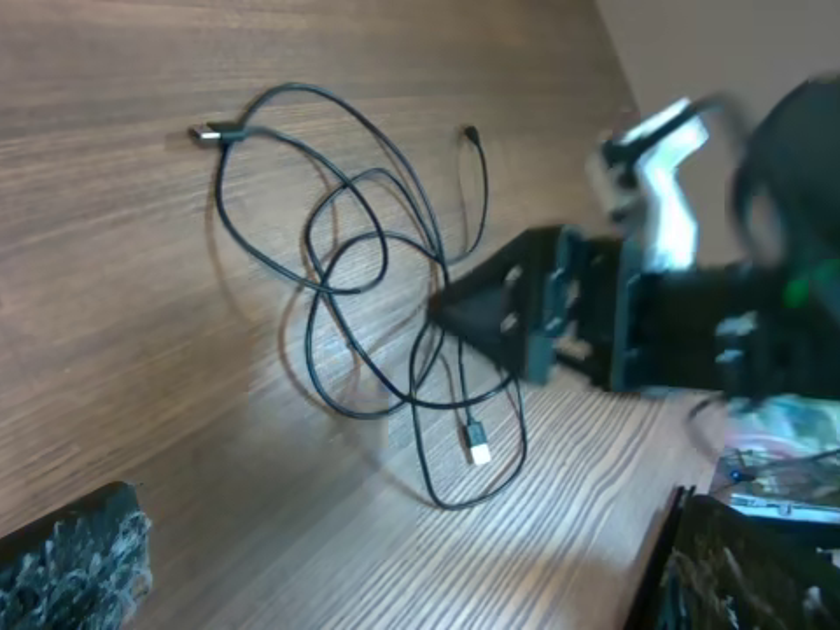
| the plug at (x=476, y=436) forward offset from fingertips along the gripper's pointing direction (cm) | 26.9 |
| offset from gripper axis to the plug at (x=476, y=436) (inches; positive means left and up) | (-1.7, -7.6) |
